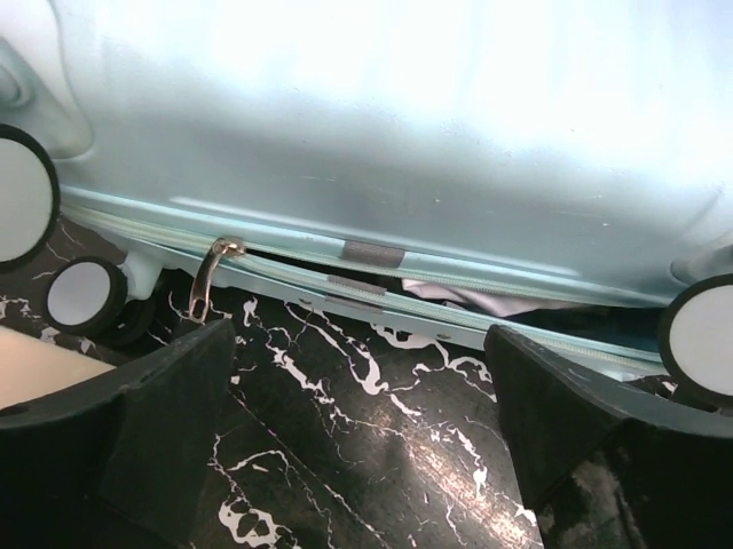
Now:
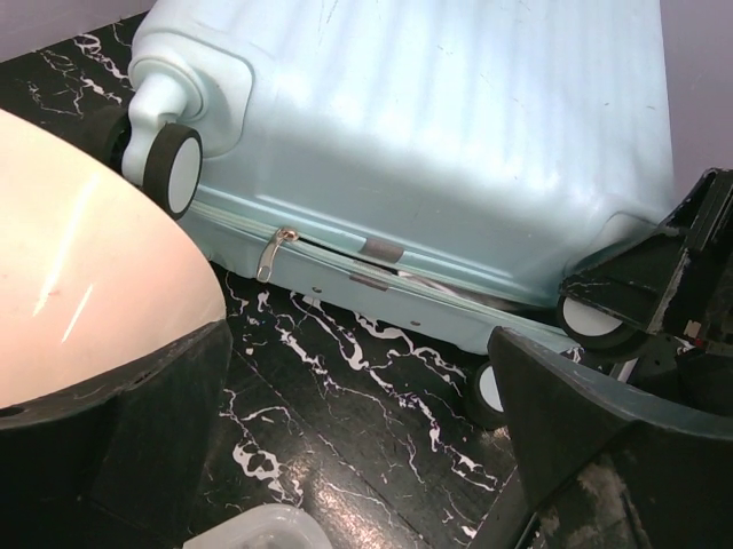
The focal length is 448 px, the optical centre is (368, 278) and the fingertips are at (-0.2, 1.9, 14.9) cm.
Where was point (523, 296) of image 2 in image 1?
[606, 298]
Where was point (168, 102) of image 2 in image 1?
out of view
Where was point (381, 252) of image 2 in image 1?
[371, 257]
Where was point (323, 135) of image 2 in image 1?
[210, 108]
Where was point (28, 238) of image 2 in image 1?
out of view
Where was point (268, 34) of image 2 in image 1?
out of view
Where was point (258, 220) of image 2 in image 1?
[187, 230]
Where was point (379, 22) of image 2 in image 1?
out of view
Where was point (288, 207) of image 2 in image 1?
[219, 210]
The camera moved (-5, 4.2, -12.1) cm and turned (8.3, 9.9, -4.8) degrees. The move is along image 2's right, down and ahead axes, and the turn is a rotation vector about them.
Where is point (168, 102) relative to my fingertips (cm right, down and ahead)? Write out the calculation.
Same point in image 1: out of view, so can't triangulate
Depth ≈ 24.9 cm
Right of the camera = (x − centre x) × depth / focal length = (168 − 368) × 24.9 / 448 = -11.1 cm
Down from the camera = (y − centre y) × depth / focal length = (102 − 278) × 24.9 / 448 = -9.8 cm
Offset = (right, down, depth) − fingertips = (-11.1, -9.8, 24.9) − (-0.2, 1.9, 14.9) = (-10.9, -11.7, 10.0) cm
If I closed now, would that point be between the fingertips? no
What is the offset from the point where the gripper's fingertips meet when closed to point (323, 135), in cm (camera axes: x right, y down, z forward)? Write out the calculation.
Same point in image 1: (210, 108)
Lens distortion: small
Without the rotation = (210, 108) rotated by (-8.3, -9.9, 4.8) degrees = (139, 153)
Parallax in x = 139 − 323 = -184 px
Pixels from centre = 139 − 368 = -229 px
Depth = (focal length × move right − pixels from centre × move ahead) / parallax = (448 × (-5) − (-229) × (-12.1)) / (-184) = (-2240 − 2770.9) / (-184) = -5010.9 / (-184) = 27.2 cm
Right of the camera = (x − centre x) × depth / focal length = (323 − 368) × 27.2 / 448 = -2.7 cm
Down from the camera = (y − centre y) × depth / focal length = (135 − 278) × 27.2 / 448 = -8.7 cm
Offset = (right, down, depth) − fingertips = (-2.7, -8.7, 27.2) − (-0.2, 1.9, 14.9) = (-2.5, -10.6, 12.3) cm
If I closed now, would that point be between the fingertips? no
